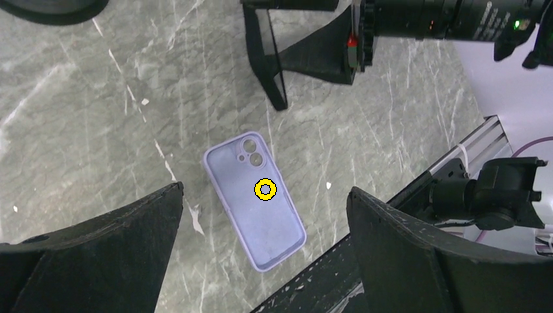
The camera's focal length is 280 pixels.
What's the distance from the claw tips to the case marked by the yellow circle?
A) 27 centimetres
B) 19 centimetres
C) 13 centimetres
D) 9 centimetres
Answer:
B)
